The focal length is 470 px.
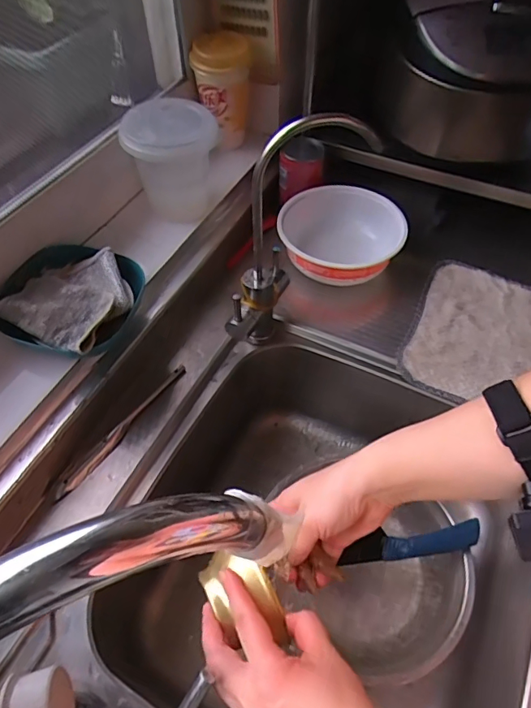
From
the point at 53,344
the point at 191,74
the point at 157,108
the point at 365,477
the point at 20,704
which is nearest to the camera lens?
the point at 20,704

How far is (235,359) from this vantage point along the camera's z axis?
2.000 feet

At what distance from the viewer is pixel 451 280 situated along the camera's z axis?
67.6cm

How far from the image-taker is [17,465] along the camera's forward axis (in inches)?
17.94

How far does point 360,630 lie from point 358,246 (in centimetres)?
51.4

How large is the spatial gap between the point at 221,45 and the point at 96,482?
58.9 cm

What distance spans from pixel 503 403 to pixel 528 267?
21.50 inches

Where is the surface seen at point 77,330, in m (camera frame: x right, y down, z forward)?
(-0.195, -0.024, 0.492)

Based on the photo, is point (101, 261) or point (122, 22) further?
point (122, 22)

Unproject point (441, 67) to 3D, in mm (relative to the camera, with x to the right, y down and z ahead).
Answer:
(211, -344, 570)

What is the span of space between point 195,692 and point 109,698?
126 millimetres

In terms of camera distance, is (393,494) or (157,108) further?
(157,108)

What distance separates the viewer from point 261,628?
1.085 ft

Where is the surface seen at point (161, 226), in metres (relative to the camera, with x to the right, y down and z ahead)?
(-0.142, -0.174, 0.644)

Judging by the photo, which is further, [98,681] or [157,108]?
[157,108]

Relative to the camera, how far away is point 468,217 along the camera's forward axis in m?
0.735

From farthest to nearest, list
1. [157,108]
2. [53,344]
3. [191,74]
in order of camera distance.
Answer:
1. [191,74]
2. [157,108]
3. [53,344]

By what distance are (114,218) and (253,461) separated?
410mm

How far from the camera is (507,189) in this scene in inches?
26.04

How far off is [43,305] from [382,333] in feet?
1.333

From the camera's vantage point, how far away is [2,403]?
0.492 m

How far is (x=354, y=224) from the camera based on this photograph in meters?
0.716

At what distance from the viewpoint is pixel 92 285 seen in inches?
20.80
